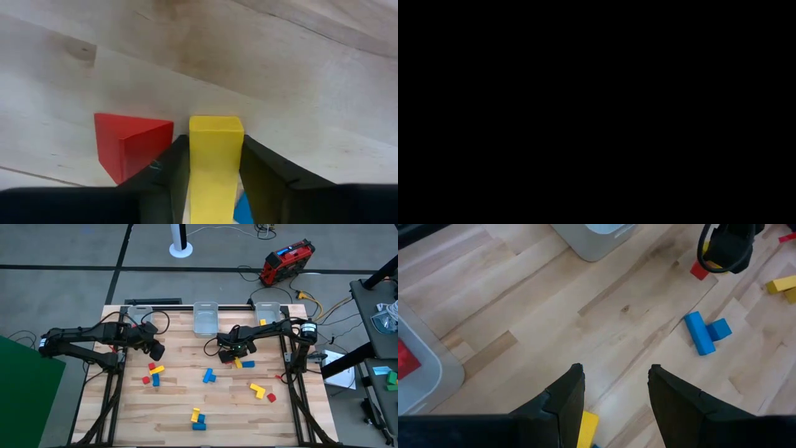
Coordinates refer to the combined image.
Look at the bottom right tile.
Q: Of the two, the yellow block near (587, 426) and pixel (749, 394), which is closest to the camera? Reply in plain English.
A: Of pixel (749, 394) and the yellow block near (587, 426), the one nearer the lens is the yellow block near (587, 426).
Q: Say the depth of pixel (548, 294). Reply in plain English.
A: The photo places pixel (548, 294) at a depth of 31.6 cm.
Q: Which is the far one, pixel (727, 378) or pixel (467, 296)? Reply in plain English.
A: Between pixel (727, 378) and pixel (467, 296), the object deeper in the scene is pixel (727, 378).
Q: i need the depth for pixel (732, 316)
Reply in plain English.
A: Looking through the camera, pixel (732, 316) is about 38.8 cm away.
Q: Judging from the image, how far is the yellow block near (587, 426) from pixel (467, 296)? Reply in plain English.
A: Pixel (467, 296) lies at a distance from the yellow block near (587, 426) of about 25.1 cm.
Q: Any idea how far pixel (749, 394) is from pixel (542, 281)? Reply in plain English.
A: As the crow flies, pixel (749, 394) to pixel (542, 281) is 41.1 cm.
